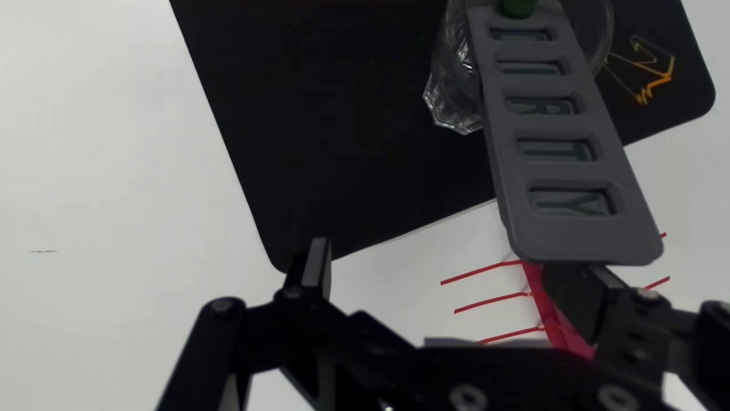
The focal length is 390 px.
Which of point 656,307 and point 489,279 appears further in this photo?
point 489,279

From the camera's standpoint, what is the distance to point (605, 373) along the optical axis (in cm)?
7.7

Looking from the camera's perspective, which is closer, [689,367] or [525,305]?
[689,367]

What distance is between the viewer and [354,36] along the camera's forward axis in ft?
1.004

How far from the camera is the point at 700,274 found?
0.308 meters

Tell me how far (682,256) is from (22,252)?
0.519 meters

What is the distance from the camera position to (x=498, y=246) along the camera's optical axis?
306 mm

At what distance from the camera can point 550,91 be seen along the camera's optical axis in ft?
0.556

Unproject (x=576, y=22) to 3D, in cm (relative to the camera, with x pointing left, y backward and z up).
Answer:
(-10.7, -19.3, 9.0)

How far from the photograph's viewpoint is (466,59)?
0.197 metres

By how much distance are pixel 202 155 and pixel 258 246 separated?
0.273 feet

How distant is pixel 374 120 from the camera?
30.5cm

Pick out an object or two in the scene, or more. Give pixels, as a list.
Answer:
- glass cup (453, 105)

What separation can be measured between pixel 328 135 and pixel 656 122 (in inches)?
10.09

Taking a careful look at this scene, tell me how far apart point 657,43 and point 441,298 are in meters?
0.262

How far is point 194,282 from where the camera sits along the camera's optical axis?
1.003ft

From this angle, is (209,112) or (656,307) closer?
(656,307)

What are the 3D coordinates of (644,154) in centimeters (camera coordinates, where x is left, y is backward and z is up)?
(-22.5, -30.8, 4.0)
